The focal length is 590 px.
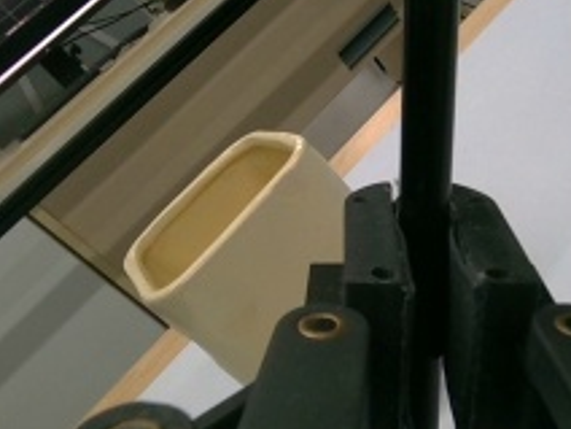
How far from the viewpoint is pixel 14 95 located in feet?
6.552

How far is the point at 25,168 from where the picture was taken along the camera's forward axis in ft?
4.276

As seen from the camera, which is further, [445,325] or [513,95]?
[513,95]

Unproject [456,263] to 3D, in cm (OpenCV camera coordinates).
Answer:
(2.5, 0.7, 8.4)

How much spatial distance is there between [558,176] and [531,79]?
0.109 metres

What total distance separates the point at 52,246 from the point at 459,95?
3.797ft

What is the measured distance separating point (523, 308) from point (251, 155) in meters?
0.204

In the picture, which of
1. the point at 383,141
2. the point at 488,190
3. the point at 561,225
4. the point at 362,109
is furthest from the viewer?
the point at 362,109

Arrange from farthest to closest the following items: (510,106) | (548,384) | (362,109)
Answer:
(362,109) → (510,106) → (548,384)

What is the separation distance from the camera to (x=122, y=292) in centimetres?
146.0

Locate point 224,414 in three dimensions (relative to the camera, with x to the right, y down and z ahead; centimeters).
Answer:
(-0.7, 2.4, 7.1)

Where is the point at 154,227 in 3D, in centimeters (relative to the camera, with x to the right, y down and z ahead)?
(-5.6, 0.6, 26.7)

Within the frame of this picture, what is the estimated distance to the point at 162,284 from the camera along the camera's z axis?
25.1 centimetres

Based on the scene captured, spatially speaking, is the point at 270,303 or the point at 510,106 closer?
the point at 270,303

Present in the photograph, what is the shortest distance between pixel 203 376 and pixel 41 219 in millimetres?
1109

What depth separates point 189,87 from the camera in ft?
4.694

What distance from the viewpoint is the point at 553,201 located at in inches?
10.51

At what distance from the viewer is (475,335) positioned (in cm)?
7.6

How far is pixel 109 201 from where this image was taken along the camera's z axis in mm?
1419

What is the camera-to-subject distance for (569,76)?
330 mm

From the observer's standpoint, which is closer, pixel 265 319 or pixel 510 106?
pixel 265 319
